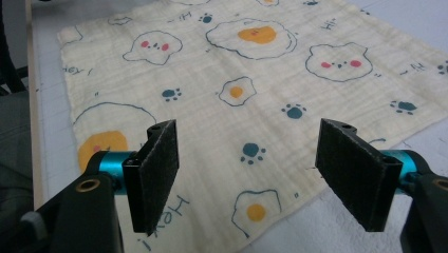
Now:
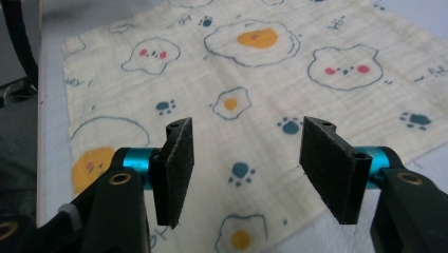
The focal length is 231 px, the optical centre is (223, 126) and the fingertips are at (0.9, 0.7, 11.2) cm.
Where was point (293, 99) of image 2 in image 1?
[294, 88]
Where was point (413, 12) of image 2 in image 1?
[394, 17]
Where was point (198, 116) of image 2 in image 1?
[204, 103]
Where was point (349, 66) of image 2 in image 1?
[342, 61]
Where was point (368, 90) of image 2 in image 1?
[361, 81]
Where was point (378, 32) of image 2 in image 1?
[366, 33]
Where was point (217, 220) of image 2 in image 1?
[231, 196]
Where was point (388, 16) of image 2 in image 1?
[373, 20]
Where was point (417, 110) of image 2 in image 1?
[403, 98]
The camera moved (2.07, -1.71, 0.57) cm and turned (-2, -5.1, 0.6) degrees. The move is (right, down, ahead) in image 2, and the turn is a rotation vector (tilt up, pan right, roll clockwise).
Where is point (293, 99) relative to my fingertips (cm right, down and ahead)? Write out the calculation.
Match in image 1: (294, 88)
Lens distortion: small
With the camera's turn undone = (294, 88) rotated by (2, 5.1, -0.6) degrees = (317, 77)
Disparity in x = 317 − 293 = 24 px
Pixels from centre = 317 − 223 = 94 px
Depth = (focal length × move right − pixels from centre × move ahead) / disparity = (231 × 2.07 − 94 × 0.57) / 24 = (478.17 − 53.58) / 24 = 424.59 / 24 = 17.7 cm
Right of the camera = (x − centre x) × depth / focal length = (293 − 223) × 17.7 / 231 = 5.4 cm
Down from the camera = (y − centre y) × depth / focal length = (99 − 126) × 17.7 / 231 = -2.1 cm
Offset = (right, down, depth) − fingertips = (5.4, -2.1, 17.7) − (0.9, 0.7, 11.2) = (4.5, -2.8, 6.5) cm
Between the fingers? no
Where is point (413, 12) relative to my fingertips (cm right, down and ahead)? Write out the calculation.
Match in image 1: (394, 17)
Lens distortion: small
With the camera's turn undone = (394, 17) rotated by (2, 5.1, -0.6) degrees = (430, -4)
Disparity in x = 430 − 413 = 17 px
Pixels from centre = 430 − 223 = 207 px
Depth = (focal length × move right − pixels from centre × move ahead) / disparity = (231 × 2.07 − 207 × 0.57) / 17 = (478.17 − 117.99) / 17 = 360.18 / 17 = 21.2 cm
Right of the camera ≈ 17.6 cm
Down from the camera ≈ -10.6 cm
Offset = (right, down, depth) − fingertips = (17.6, -10.6, 21.2) − (0.9, 0.7, 11.2) = (16.7, -11.3, 10.0) cm
Between the fingers? no
